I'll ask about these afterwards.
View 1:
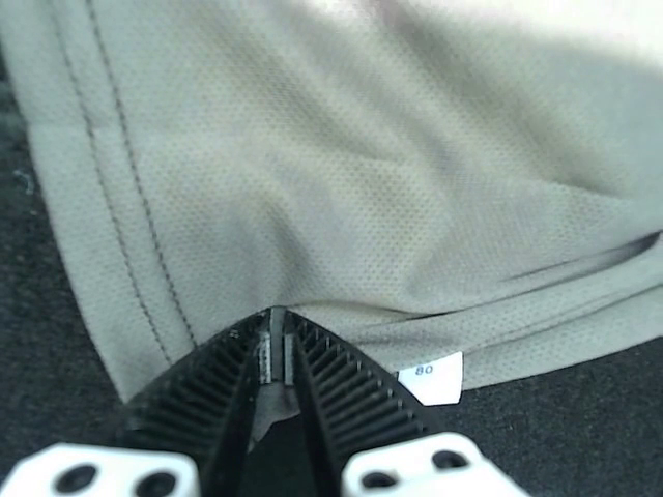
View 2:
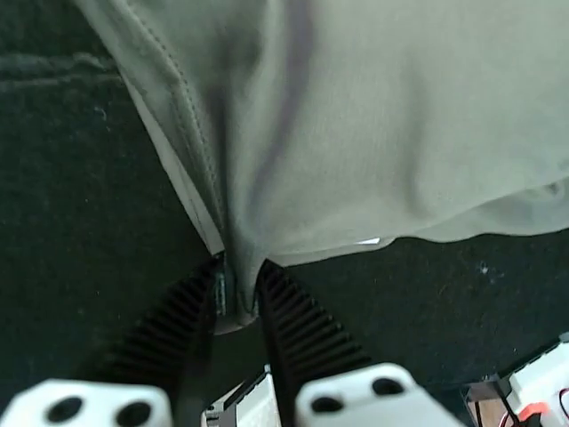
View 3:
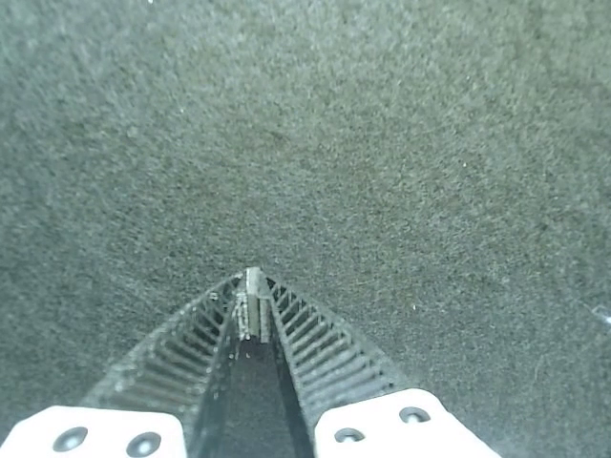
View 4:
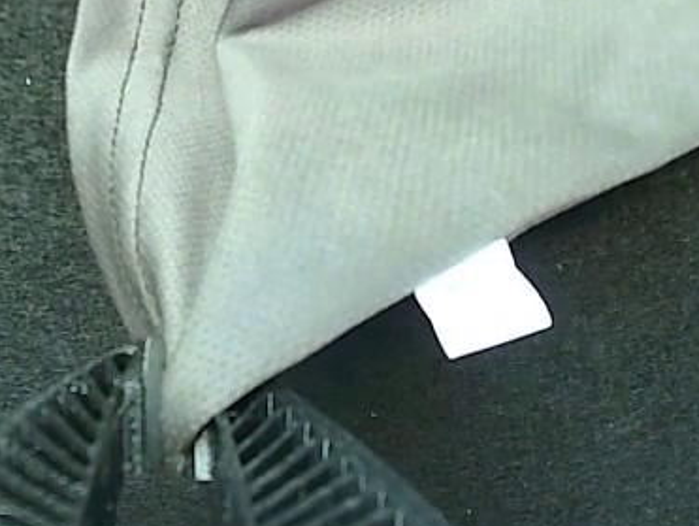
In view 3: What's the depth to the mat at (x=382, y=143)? Approx. 5.5 inches
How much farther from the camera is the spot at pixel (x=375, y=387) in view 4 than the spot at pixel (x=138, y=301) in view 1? 2.3 inches
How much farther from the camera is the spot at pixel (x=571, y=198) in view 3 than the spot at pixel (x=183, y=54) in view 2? 1.1 inches
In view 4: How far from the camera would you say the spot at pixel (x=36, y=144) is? Approx. 6.6 inches
